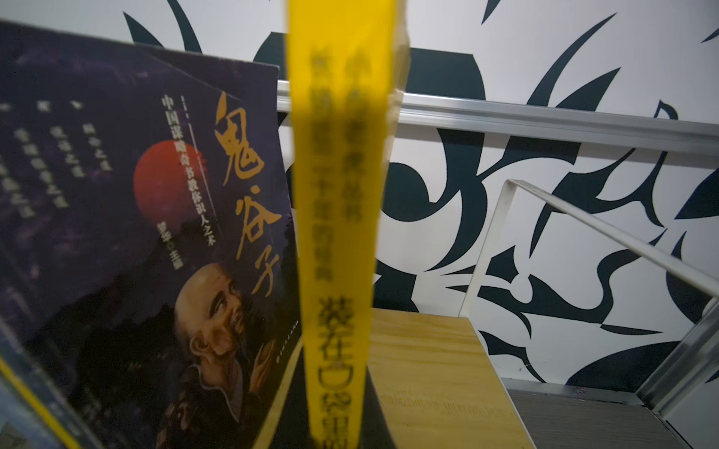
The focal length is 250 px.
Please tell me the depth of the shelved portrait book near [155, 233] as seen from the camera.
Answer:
About 108 millimetres.
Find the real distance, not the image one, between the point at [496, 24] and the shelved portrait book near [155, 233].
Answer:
About 363 millimetres.
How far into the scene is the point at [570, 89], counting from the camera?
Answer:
About 297 millimetres.
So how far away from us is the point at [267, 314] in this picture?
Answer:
About 187 millimetres.
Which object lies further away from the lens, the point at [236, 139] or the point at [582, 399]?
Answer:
The point at [582, 399].
